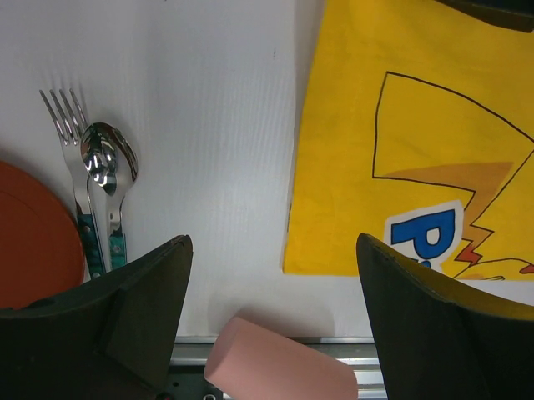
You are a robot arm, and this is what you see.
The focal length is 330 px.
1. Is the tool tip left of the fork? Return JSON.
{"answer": false}
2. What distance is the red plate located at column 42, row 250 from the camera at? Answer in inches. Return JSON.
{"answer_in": 11.2}
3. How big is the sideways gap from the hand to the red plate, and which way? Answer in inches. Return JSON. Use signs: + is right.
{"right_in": -8.0}
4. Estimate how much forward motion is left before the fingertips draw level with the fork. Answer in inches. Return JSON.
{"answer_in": 4.8}
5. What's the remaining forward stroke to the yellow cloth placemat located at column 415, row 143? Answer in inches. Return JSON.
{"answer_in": 5.5}
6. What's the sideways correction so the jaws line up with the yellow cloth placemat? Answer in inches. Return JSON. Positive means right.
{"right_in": 4.9}
